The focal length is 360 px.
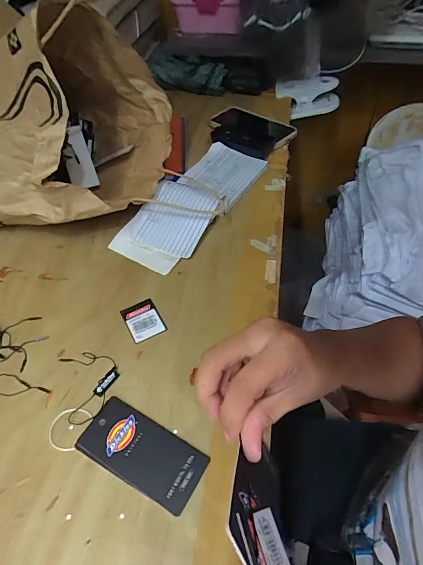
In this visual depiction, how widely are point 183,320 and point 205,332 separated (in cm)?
2.9

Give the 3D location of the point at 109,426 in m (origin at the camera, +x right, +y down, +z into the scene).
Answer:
(-0.092, 0.130, 0.321)

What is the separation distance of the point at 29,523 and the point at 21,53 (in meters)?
0.436

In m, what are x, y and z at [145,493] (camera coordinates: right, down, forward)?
(-0.053, 0.170, 0.288)

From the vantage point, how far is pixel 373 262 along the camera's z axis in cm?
66.0

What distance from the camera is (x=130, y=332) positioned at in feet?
1.272

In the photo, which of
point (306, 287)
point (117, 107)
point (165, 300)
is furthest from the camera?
point (306, 287)

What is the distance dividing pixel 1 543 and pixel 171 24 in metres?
0.987

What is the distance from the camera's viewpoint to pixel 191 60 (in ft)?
2.454

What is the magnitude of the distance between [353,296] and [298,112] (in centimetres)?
41.4

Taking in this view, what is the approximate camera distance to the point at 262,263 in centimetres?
45.1

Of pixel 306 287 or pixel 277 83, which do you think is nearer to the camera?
pixel 277 83

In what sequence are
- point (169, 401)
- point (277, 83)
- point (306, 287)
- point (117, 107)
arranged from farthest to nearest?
point (306, 287) > point (277, 83) > point (117, 107) > point (169, 401)

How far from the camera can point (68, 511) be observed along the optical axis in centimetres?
28.2

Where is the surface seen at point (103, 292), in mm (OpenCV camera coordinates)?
(-129, 12, 429)

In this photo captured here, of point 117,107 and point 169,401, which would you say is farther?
point 117,107

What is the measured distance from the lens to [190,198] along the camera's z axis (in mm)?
490

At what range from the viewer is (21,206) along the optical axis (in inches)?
16.40

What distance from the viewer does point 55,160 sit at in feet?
1.205

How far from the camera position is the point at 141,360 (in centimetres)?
36.7

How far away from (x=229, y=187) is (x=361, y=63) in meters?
0.456

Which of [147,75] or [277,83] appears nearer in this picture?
[147,75]

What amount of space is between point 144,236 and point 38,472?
0.287 m
